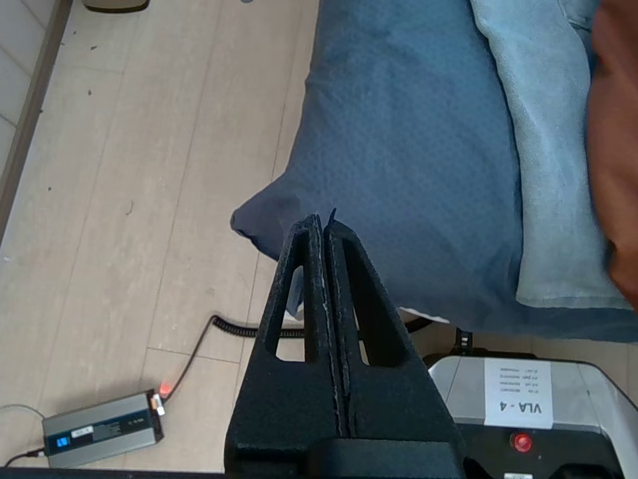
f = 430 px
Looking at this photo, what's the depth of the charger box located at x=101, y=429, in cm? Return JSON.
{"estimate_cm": 88.4}
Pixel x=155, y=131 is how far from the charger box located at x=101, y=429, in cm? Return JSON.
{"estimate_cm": 71.0}
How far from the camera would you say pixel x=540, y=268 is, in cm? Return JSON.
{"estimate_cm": 41.5}
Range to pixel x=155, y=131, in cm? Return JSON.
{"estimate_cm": 105.9}
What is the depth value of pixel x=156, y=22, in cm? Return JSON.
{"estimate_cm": 112.8}
